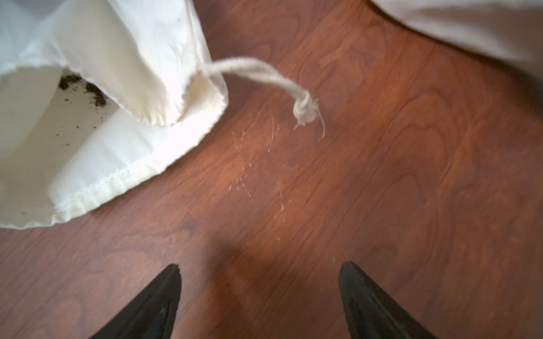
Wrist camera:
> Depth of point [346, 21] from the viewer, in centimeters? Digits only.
16.8
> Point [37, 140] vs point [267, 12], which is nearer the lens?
point [37, 140]
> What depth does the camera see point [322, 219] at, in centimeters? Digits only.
12.6
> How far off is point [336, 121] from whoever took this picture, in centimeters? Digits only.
14.4
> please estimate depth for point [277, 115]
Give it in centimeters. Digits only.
14.3
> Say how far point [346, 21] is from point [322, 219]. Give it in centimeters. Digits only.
16.2
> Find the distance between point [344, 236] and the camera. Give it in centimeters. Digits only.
12.4
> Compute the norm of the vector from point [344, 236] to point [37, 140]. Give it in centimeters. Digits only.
21.4
